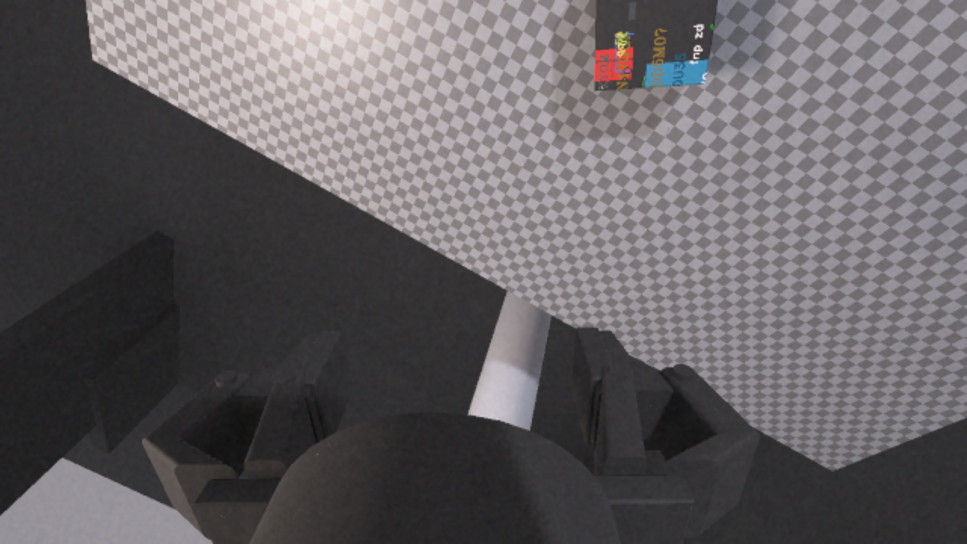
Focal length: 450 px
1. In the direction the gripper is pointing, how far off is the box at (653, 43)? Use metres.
0.146 m.
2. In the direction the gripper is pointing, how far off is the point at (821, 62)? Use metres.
0.159 m.
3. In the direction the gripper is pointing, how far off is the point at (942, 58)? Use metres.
0.146 m.
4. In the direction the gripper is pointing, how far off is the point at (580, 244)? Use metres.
0.210 m.
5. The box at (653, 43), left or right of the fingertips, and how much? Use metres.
Right: 0.090 m.
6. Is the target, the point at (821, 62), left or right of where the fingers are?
Right.
